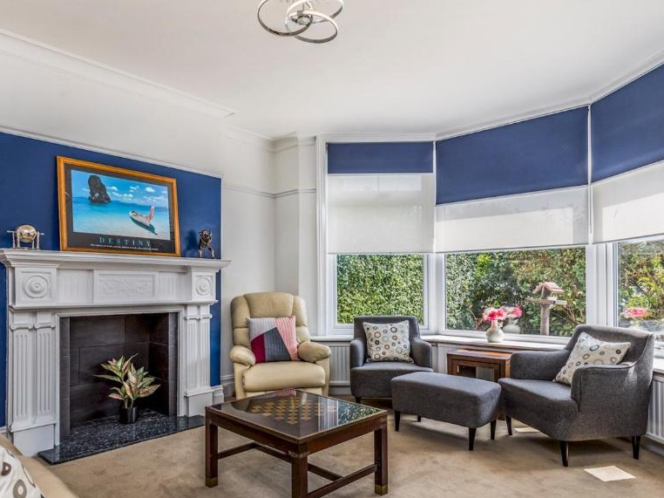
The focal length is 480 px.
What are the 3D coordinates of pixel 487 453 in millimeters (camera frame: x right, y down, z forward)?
(1078, 1430, 3336)

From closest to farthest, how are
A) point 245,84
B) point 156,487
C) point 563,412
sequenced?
point 156,487 < point 563,412 < point 245,84

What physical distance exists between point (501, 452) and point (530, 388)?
491 mm

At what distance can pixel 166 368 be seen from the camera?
412 centimetres

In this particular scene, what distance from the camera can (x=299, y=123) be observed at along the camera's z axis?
5034mm

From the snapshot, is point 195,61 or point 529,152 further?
point 529,152

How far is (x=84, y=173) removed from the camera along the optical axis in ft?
11.9

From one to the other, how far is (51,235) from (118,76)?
138cm

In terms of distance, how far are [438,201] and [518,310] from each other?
137 centimetres

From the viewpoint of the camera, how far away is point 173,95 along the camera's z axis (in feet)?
13.9

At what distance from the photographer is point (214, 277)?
4450 millimetres

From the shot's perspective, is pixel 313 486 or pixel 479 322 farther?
pixel 479 322

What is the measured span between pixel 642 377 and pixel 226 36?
141 inches

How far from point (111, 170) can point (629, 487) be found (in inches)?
164

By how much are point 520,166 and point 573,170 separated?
1.55ft

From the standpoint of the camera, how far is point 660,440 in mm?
3271

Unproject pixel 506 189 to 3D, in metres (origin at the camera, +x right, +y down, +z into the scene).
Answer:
(1.69, -0.57, 4.84)

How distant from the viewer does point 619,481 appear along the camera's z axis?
2.91m

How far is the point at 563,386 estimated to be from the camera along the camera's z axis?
352cm

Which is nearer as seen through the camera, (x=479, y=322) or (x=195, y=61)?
(x=195, y=61)

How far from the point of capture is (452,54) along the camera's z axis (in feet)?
11.9

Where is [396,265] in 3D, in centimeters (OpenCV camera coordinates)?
(71, 19, 535)

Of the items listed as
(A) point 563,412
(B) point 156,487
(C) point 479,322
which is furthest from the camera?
(C) point 479,322
